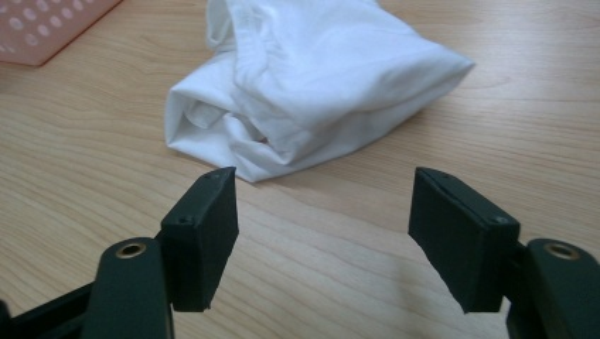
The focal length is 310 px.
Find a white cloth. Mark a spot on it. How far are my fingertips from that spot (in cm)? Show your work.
Where the fingertips would meet: at (323, 187), depth ~ 11.2 cm
White cloth: at (321, 72), depth ~ 15.7 cm
Ahead = object depth - fingertip depth = 15.7 - 11.2 = 4.5 cm
Right of the fingertips ~ 0.3 cm
Down from the fingertips ~ -5.6 cm
Total distance = sqrt(ahead**2 + right**2 + down**2) = sqrt(4.5**2 + 0.3**2 + (-5.6)**2) = 7.2 cm
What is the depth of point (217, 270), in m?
0.081
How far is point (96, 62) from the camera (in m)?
0.281
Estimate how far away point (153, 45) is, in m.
0.278
